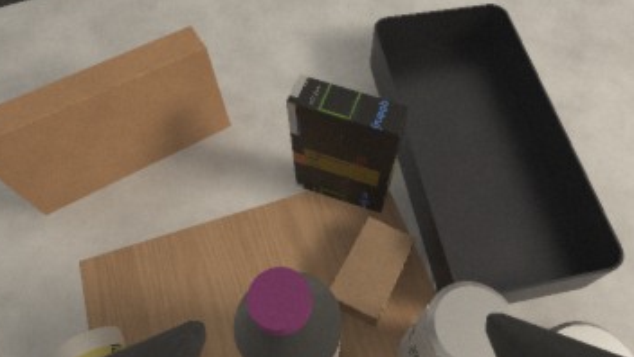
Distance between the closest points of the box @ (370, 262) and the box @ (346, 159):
1.8cm
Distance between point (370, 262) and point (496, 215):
13.7cm
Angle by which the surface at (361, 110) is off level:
0 degrees
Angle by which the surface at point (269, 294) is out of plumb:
90 degrees
